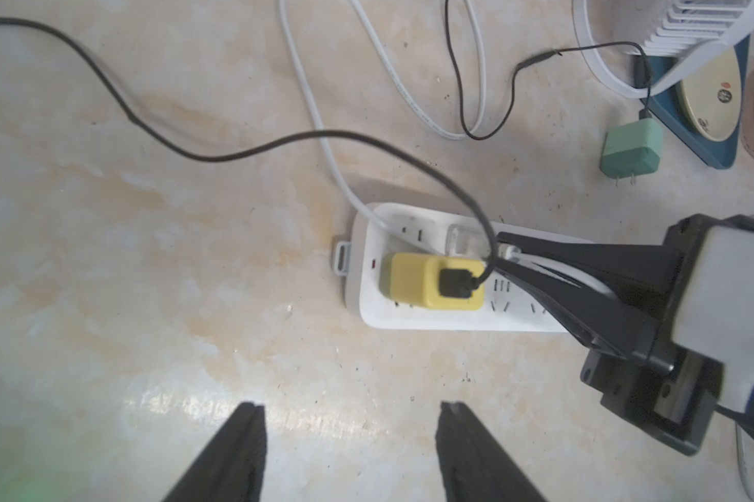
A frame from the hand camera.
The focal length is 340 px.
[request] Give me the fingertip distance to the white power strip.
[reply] 7.8 inches
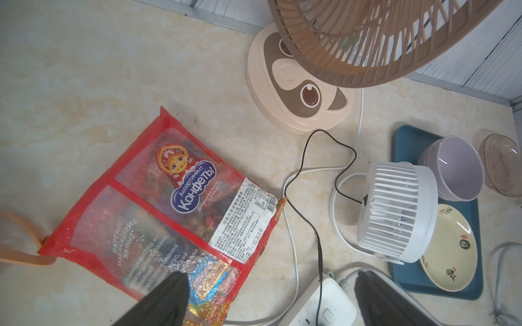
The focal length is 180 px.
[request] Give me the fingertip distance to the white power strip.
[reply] 9.8 inches
